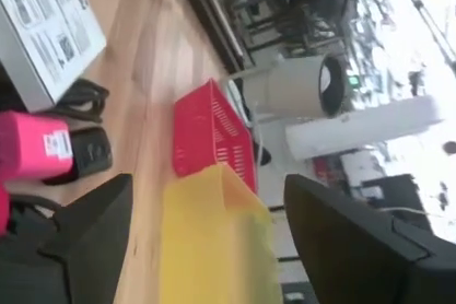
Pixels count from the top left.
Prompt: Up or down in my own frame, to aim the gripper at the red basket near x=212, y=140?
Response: down

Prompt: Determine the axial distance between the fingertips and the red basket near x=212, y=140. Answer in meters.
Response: 0.250 m

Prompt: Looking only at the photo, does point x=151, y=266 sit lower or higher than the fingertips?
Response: lower

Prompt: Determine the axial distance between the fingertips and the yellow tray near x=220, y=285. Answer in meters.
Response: 0.126 m

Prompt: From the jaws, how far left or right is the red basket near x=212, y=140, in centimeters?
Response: 2.7 cm right

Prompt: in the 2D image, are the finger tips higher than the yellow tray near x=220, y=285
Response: yes

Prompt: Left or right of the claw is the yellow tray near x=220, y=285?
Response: right

